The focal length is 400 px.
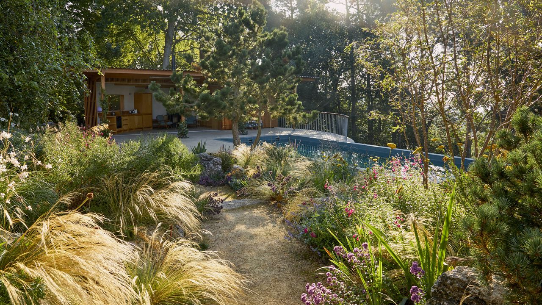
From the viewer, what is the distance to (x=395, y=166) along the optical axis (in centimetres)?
458

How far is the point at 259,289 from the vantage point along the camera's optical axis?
3334 mm

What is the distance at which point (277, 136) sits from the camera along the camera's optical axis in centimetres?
1512

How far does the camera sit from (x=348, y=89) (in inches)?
922

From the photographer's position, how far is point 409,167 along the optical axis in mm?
4613

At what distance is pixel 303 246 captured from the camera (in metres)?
4.29

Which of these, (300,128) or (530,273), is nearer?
(530,273)

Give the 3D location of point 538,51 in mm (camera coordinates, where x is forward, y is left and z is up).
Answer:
(4164, -2817, 1062)

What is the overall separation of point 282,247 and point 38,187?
2.47 metres

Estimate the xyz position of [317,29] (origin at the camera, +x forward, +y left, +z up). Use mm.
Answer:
(22766, -2667, 7050)

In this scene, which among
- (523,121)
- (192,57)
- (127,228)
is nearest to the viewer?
(523,121)

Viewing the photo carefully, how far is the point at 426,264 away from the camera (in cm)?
246

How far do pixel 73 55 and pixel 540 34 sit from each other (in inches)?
309

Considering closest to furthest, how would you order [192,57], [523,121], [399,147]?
[523,121] → [192,57] → [399,147]

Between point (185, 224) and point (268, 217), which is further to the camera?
point (268, 217)

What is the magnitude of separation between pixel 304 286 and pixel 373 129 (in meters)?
21.1

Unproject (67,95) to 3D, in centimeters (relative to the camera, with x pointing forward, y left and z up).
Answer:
(888, 456, 127)

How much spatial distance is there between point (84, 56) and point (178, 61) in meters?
17.5

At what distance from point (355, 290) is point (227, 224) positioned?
246 cm

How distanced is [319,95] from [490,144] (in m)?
19.1

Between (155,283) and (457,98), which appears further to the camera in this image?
(457,98)

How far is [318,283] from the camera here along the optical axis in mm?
2732

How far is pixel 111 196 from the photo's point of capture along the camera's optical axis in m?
4.13
